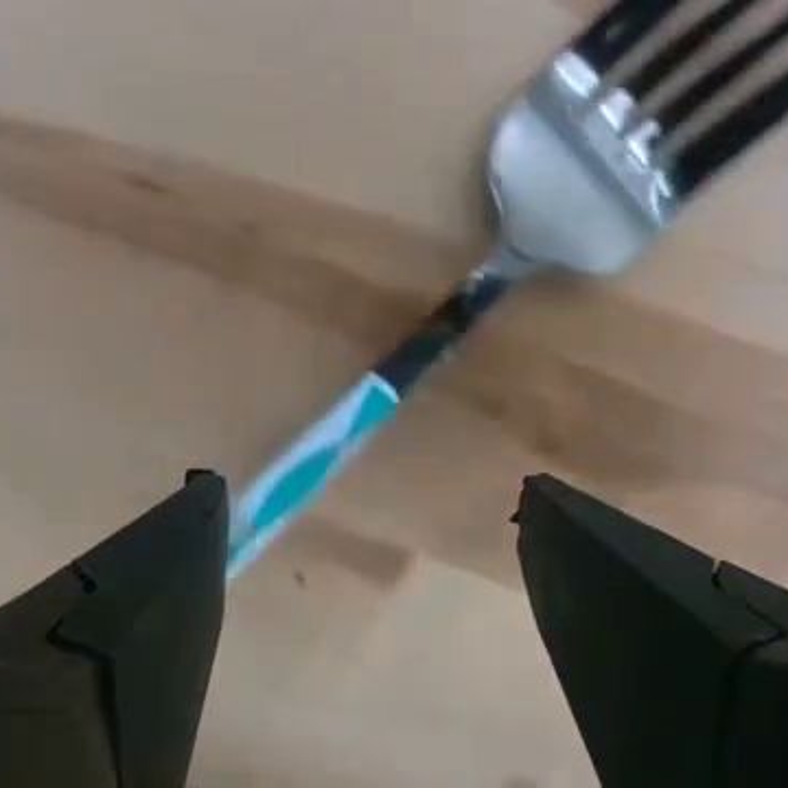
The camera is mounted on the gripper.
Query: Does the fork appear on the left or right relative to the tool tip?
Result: right
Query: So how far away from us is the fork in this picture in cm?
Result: 10.4 cm
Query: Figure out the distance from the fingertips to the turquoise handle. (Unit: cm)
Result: 2.1 cm
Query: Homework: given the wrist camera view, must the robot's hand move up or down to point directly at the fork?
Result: up
